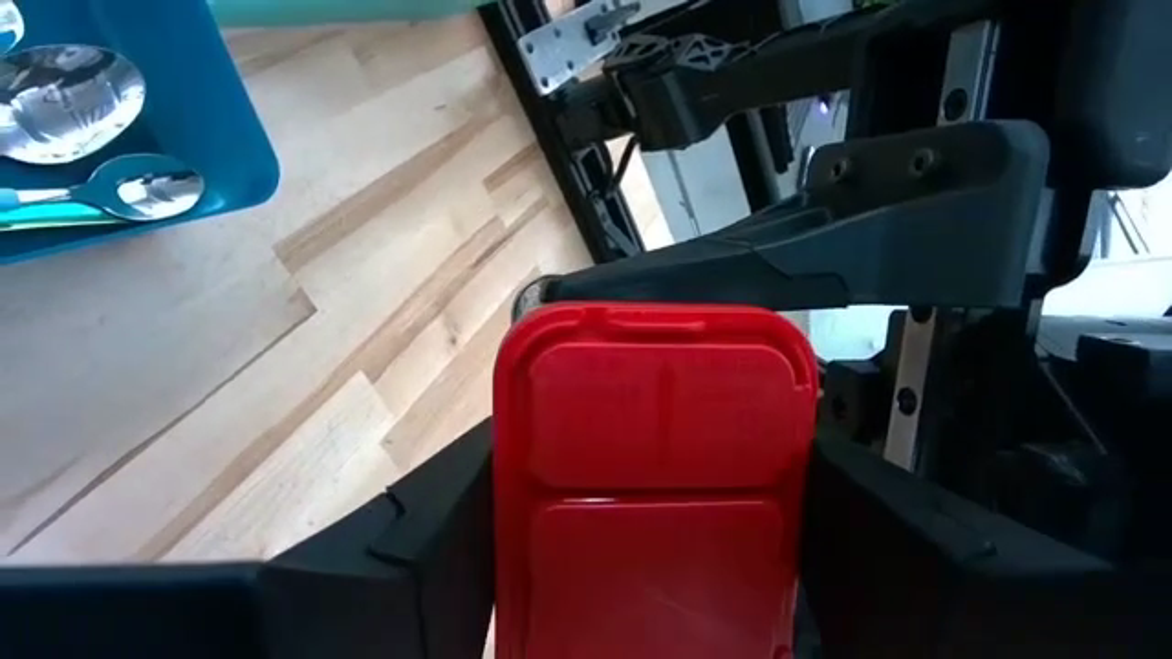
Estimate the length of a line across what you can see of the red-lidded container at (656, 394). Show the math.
Actual span ≈ 4.3 cm
Edges: (495, 481), (803, 481)
Span in the image = 803 − 495 = 308 px
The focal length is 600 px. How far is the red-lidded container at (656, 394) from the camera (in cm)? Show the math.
Distance = focal length × actual span / span in the image = 600 × 4.3 / 308 = 8.4 cm
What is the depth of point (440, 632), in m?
0.067
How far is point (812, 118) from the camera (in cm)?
110.2
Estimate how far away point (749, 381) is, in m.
0.080
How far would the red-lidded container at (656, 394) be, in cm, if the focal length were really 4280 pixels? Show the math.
Distance = focal length × actual span / span in the image = 4280 × 4.3 / 308 = 59.8 cm
